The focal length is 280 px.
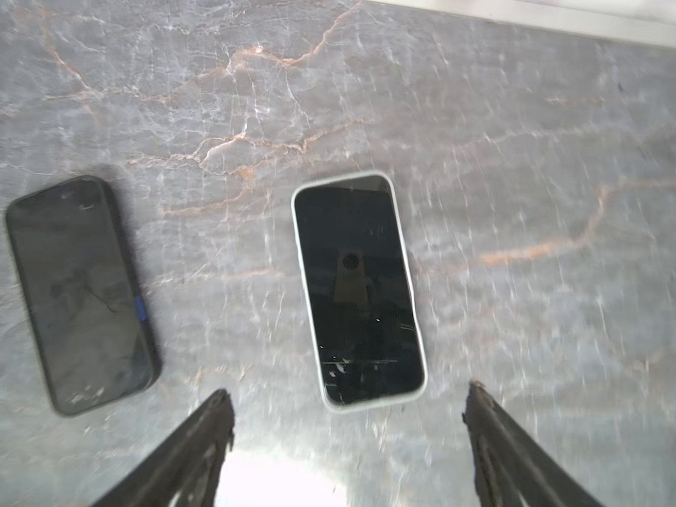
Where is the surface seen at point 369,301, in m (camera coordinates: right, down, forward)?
(0.023, 0.031, 0.201)

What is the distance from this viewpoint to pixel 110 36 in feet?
0.744

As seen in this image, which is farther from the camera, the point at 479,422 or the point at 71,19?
the point at 71,19

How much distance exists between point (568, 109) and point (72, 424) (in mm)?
426

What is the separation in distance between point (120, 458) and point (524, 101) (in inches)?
15.14

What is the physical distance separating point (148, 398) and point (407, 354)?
0.187m

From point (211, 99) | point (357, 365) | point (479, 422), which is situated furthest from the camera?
point (211, 99)

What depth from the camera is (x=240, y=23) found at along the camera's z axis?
22.3 cm

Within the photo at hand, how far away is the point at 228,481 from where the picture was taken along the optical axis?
20.8cm

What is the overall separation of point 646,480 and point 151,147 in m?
0.423

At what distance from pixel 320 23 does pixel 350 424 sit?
28.5cm

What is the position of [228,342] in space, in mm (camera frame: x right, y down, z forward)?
(-79, 60, 212)

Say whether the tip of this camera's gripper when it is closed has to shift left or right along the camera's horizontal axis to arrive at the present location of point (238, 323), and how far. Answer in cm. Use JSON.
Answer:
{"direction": "left", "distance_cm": 7.3}

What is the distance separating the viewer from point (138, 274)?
217 mm

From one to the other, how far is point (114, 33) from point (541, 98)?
1.108ft

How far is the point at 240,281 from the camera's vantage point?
21.3 cm

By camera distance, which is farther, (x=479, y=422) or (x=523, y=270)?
(x=523, y=270)

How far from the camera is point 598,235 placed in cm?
20.6

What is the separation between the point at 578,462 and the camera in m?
0.200

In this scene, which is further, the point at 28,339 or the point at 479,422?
the point at 28,339

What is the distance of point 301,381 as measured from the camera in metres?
0.210

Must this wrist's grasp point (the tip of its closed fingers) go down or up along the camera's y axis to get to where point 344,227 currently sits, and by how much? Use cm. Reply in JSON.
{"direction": "up", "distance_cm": 6.5}

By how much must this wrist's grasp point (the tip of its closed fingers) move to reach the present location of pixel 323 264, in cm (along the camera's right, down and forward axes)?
(-1.2, -4.0, 10.7)

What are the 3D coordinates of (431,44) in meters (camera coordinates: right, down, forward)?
(0.073, -0.154, 0.217)

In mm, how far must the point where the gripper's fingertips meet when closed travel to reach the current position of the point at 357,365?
108

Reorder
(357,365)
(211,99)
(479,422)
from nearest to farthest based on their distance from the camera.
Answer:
(479,422)
(357,365)
(211,99)

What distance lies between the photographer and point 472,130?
0.213 meters
